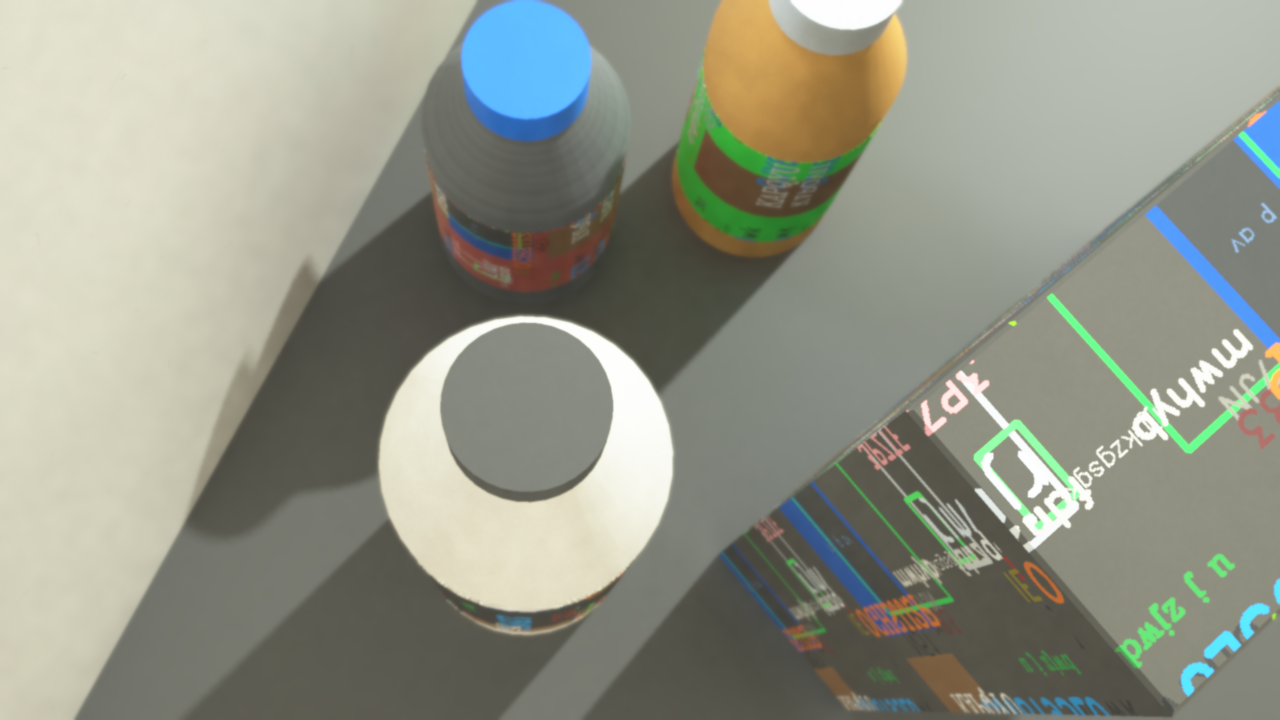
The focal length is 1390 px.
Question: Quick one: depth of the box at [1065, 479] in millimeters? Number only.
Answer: 207

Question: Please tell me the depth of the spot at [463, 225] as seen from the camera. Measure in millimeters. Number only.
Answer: 370

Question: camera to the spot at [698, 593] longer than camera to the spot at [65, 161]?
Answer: yes

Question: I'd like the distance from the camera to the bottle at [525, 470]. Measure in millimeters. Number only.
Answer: 236

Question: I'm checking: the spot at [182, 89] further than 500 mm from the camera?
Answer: no

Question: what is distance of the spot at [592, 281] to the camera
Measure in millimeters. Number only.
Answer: 429

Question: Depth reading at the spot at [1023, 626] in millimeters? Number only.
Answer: 228

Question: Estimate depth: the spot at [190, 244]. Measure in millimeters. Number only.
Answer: 310

